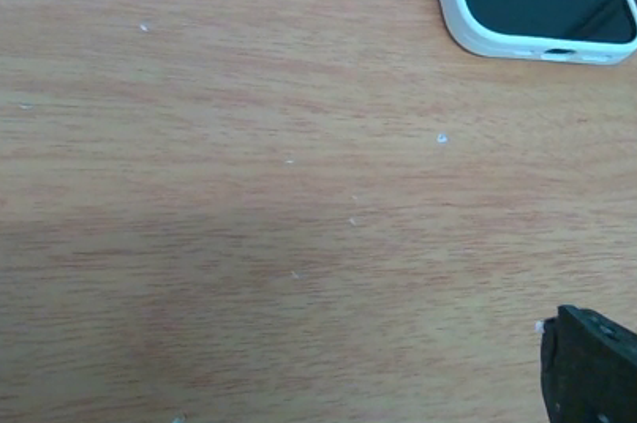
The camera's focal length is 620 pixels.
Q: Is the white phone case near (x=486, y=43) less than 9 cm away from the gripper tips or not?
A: no
